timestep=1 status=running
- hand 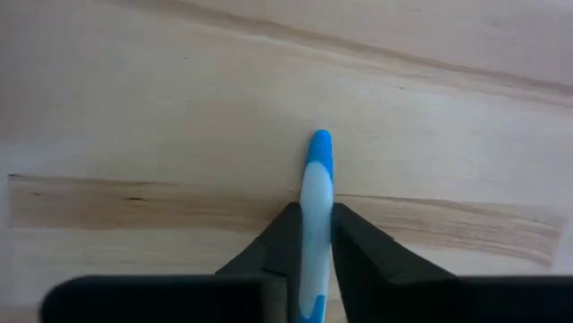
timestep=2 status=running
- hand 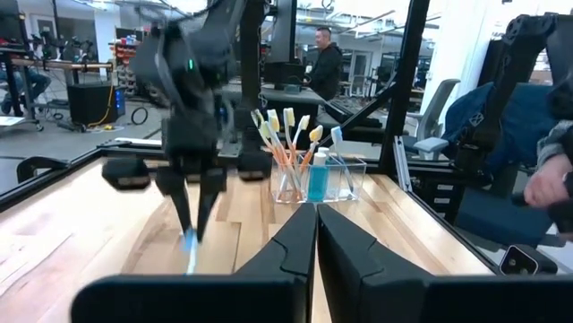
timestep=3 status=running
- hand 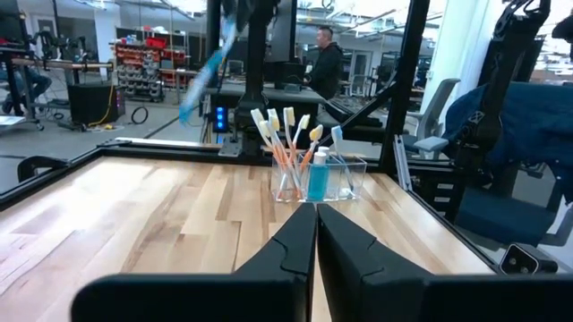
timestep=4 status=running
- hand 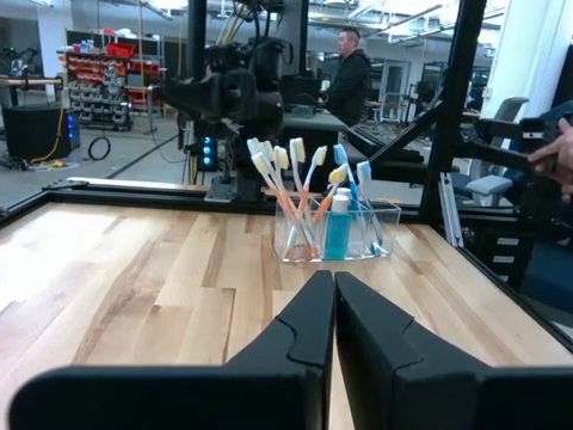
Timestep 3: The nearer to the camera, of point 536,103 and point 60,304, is point 60,304.
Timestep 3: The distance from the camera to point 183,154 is 585 millimetres.
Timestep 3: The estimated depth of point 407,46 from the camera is 658 millimetres.
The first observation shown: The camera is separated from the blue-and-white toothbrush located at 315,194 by 105 millimetres.
